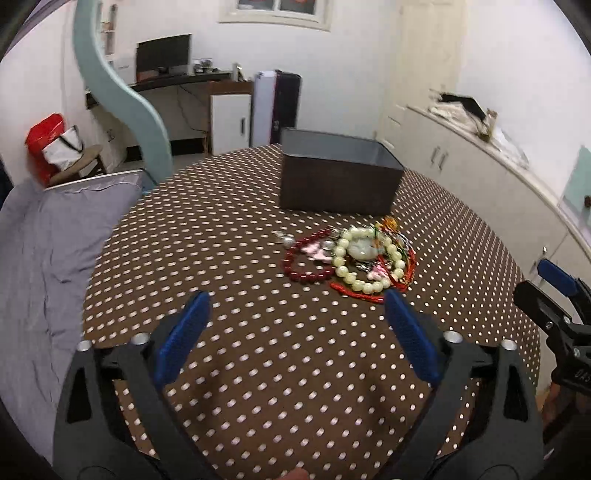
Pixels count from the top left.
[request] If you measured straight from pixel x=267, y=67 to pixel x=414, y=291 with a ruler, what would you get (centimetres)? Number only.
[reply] 211.3
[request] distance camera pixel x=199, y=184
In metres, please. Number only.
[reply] 0.278
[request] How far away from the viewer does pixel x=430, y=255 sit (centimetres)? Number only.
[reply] 22.7
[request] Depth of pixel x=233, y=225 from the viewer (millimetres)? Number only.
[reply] 226
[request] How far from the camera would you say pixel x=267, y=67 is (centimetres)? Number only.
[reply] 164.5
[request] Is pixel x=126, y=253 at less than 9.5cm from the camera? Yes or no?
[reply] no
